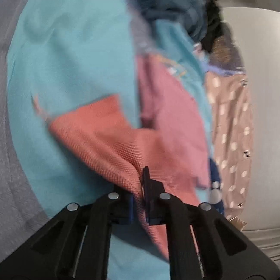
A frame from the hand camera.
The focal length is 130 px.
In this image, the depth of the separate pink cloth @ (x=170, y=108) is roughly 243 millimetres.
Measured point to point, the separate pink cloth @ (x=170, y=108) and the spot at pixel (x=142, y=111) are 72 millimetres apart.
The distance separating the sleeve @ (x=103, y=138) and the spot at pixel (x=129, y=44) is roughly 175 millimetres.
Of the spot at pixel (x=174, y=88) and the sleeve @ (x=103, y=138), the shallower in depth is the sleeve @ (x=103, y=138).
Measured from the camera, the closer of the spot at pixel (x=230, y=206) and the spot at pixel (x=142, y=111) is the spot at pixel (x=142, y=111).
The spot at pixel (x=129, y=44) is at a depth of 184 millimetres.
